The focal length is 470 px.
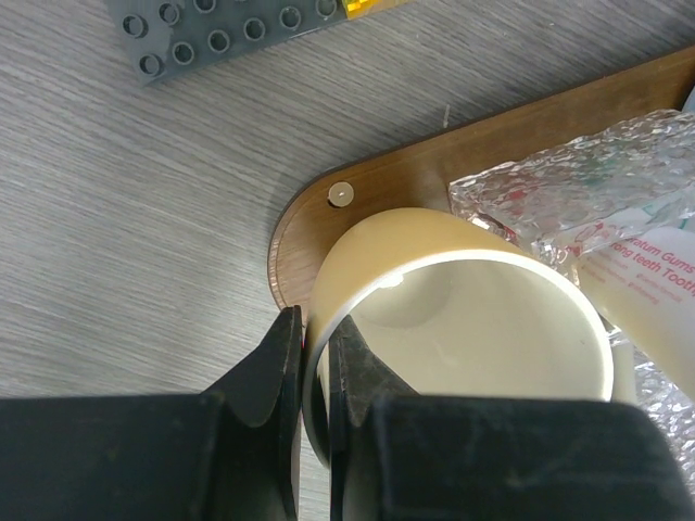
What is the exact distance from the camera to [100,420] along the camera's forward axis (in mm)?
32

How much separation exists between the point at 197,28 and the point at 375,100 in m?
0.087

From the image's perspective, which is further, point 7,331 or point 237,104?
point 7,331

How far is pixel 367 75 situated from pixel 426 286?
103mm

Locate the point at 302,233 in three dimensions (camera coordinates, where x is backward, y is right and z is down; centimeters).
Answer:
(-22.1, -2.2, -1.3)

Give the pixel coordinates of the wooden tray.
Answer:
(382,178)

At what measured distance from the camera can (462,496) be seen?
0.100 ft

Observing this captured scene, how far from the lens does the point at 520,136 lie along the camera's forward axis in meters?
0.218

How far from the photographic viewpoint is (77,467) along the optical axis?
0.099 ft

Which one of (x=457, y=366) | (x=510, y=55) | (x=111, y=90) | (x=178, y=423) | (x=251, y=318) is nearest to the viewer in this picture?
(x=178, y=423)

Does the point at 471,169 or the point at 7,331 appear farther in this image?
the point at 7,331

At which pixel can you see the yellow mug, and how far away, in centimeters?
[469,315], 18.9 centimeters

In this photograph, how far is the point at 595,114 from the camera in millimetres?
219

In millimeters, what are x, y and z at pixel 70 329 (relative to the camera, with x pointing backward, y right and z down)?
(-249, -153, 38)

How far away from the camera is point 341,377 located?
8.9cm

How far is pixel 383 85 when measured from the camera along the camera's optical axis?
226 mm

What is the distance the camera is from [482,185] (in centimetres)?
21.3

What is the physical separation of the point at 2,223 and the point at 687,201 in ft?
0.937

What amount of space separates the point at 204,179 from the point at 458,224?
13.6cm
